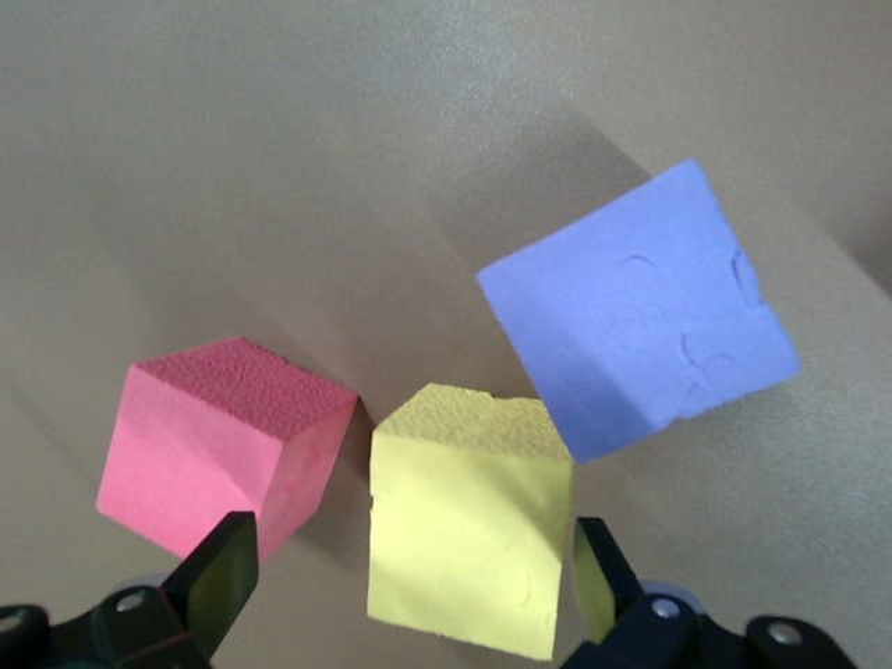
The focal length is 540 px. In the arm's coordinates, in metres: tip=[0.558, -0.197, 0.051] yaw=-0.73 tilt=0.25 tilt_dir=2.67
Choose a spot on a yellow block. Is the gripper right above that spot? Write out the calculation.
Yellow block: pixel (471, 467)
Where the gripper would land: (416, 544)
Gap right in the picture ≈ 0.018 m
Gap up in the picture ≈ 0.027 m
Picture right, in the arm's axes = (cos(yaw), sin(yaw)) = (cos(-0.73), sin(-0.73)) = (0.745, -0.667)
Picture up, in the arm's axes = (-sin(yaw), cos(yaw)) = (0.667, 0.745)
Move = gap right × picture right + gap up × picture up = 0.018 × (0.745, -0.667) + 0.027 × (0.667, 0.745) = (0.031, 0.008) m
Target = tip + move = (0.558, -0.197) + (0.031, 0.008) = (0.589, -0.189) m
Length of the move = √(0.031² + 0.008²) = 0.032 m
Lined up (within 0.02 m)? 0.032 ≥ 0.02, so no
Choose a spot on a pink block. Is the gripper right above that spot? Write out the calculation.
Pink block: pixel (227, 428)
Where the gripper would land: (416, 544)
Gap right in the picture ≈ -0.061 m
Gap up in the picture ≈ 0.034 m
Picture right, in the arm's axes = (cos(yaw), sin(yaw)) = (cos(-0.73), sin(-0.73)) = (0.745, -0.667)
Picture up, in the arm's axes = (-sin(yaw), cos(yaw)) = (0.667, 0.745)
Move = gap right × picture right + gap up × picture up = -0.061 × (0.745, -0.667) + 0.034 × (0.667, 0.745) = (-0.023, 0.066) m
Target = tip + move = (0.558, -0.197) + (-0.023, 0.066) = (0.535, -0.131) m
Length of the move = √((-0.023)² + 0.066²) = 0.070 m
Lined up (within 0.02 m)? 0.070 ≥ 0.02, so no
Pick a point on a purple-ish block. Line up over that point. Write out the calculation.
Purple-ish block: pixel (633, 314)
Where the gripper would land: (416, 544)
Gap right in the picture ≈ 0.061 m
Gap up in the picture ≈ 0.070 m
Picture right, in the arm's axes = (cos(yaw), sin(yaw)) = (cos(-0.73), sin(-0.73)) = (0.745, -0.667)
Picture up, in the arm's axes = (-sin(yaw), cos(yaw)) = (0.667, 0.745)
Move = gap right × picture right + gap up × picture up = 0.061 × (0.745, -0.667) + 0.070 × (0.667, 0.745) = (0.092, 0.011) m
Target = tip + move = (0.558, -0.197) + (0.092, 0.011) = (0.650, -0.186) m
Length of the move = √(0.092² + 0.011²) = 0.093 m
Lined up before moving (within 0.02 m)? 0.093 ≥ 0.02, so no
